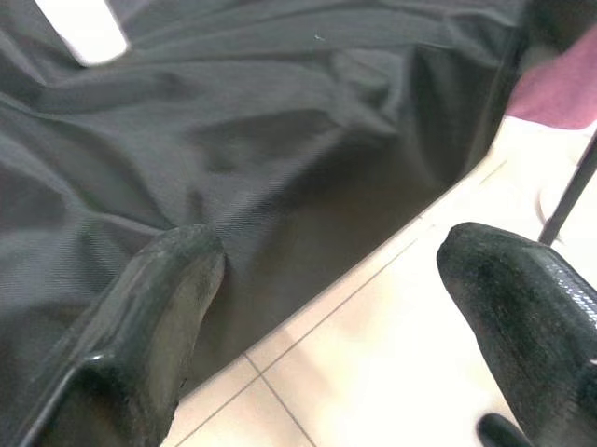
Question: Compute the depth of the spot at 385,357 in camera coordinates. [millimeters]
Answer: About 735 mm from the camera.

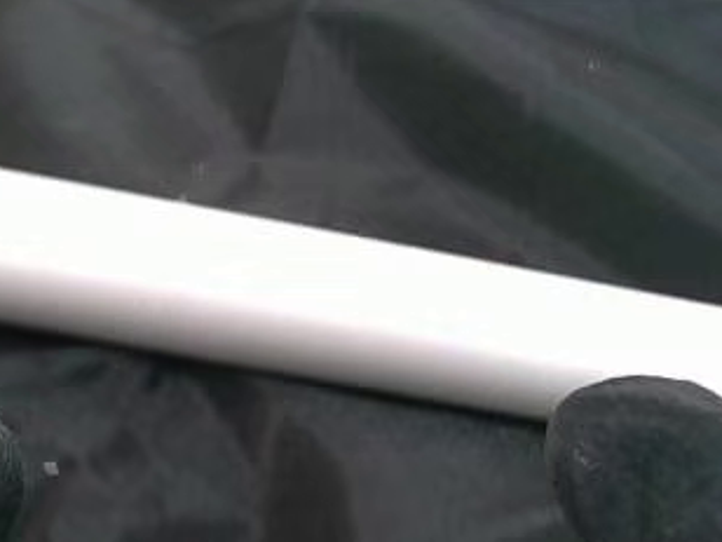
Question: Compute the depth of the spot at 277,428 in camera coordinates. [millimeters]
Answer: About 172 mm from the camera.

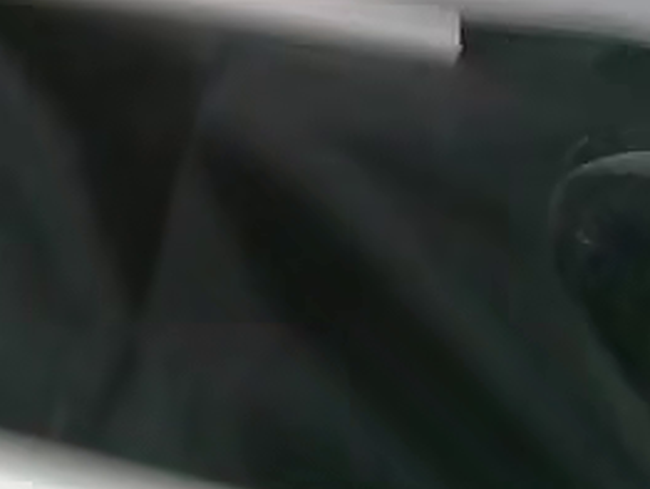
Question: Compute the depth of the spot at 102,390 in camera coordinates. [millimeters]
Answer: About 276 mm from the camera.

